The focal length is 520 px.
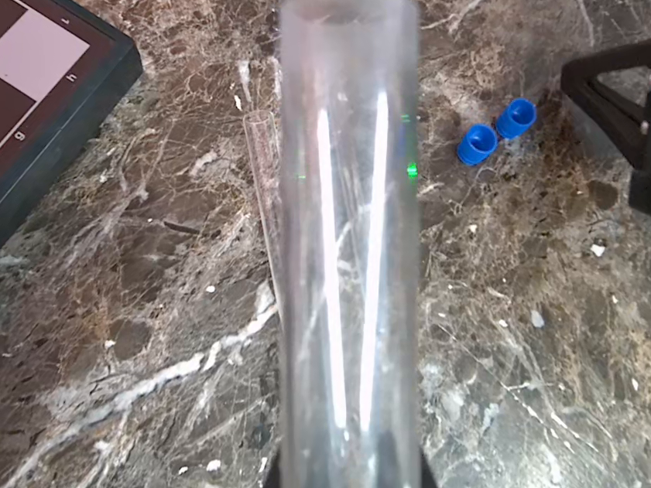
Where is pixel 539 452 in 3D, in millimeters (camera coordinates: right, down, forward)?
(97, 86, 250)

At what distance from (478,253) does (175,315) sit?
0.488ft

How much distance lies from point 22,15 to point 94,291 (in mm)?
122

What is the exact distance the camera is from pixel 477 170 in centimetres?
27.6

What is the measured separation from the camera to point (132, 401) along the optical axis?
0.232 m

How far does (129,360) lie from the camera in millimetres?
235

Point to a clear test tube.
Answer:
(346,233)

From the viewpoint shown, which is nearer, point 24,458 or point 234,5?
point 24,458

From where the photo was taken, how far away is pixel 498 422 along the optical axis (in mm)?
250

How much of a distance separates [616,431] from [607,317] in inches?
1.92

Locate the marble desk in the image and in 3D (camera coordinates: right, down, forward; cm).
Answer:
(612, 395), at (13.8, 6.6, 26.0)

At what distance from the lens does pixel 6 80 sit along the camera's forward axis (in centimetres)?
22.2

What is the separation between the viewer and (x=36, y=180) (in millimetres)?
230

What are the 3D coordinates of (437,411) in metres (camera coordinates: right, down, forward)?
(0.051, 0.069, 0.248)

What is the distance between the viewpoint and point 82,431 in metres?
0.227

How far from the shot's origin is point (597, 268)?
0.273 metres

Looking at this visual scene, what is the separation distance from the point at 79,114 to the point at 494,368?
0.720 ft

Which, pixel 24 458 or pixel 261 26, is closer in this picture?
pixel 24 458

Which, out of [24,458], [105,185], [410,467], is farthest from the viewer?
[105,185]
